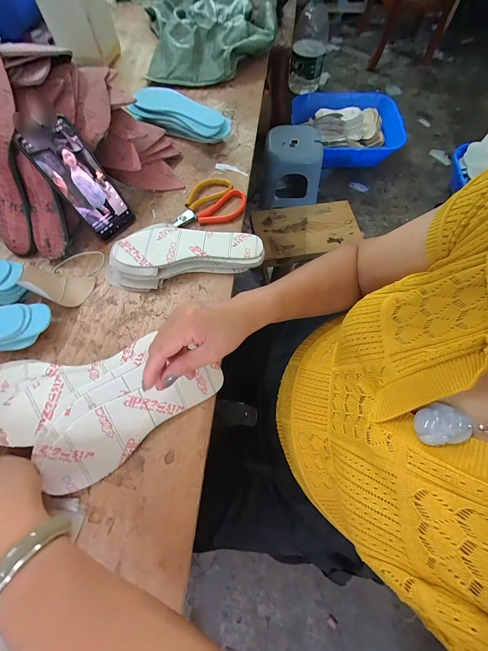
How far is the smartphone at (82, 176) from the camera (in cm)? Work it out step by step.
Edge pixels: (16, 113), (123, 231)
True size across the line of sight: about 24.9 cm
Size in the image = sqrt((123 - 16)^2 + (231 - 113)^2) = 159 px
Focal length: about 260 px
Depth = focal length * true size / size in the image = 260 * 24.9 / 159 = 40.7 cm
